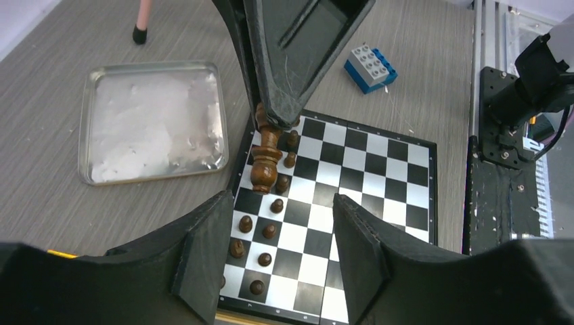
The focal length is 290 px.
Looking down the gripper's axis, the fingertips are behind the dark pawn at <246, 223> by 8.7 centimeters.
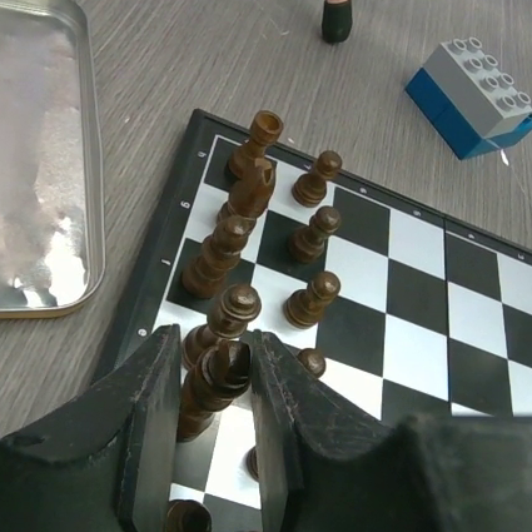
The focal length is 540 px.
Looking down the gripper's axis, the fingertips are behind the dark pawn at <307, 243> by 7.8 centimeters.
